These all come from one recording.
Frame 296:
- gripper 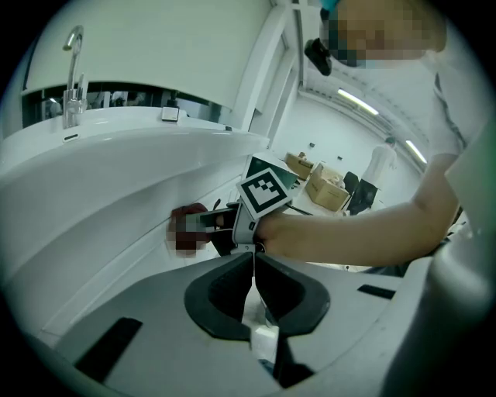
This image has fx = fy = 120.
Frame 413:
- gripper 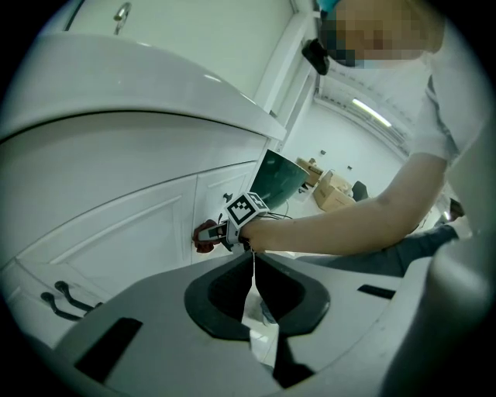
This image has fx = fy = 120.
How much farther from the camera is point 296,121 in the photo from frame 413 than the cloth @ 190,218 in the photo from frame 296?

244 cm

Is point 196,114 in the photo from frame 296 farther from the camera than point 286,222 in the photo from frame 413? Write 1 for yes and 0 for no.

1

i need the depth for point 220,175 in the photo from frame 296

29 cm

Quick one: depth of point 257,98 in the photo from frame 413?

107 cm

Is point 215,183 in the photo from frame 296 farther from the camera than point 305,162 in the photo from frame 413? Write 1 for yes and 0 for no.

0

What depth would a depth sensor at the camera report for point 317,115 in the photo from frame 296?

315 cm

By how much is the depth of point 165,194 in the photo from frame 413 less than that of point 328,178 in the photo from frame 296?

190 cm

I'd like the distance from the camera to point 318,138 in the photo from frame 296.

349 cm

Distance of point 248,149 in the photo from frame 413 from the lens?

33 cm

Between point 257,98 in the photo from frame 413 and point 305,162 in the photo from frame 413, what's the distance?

228 cm

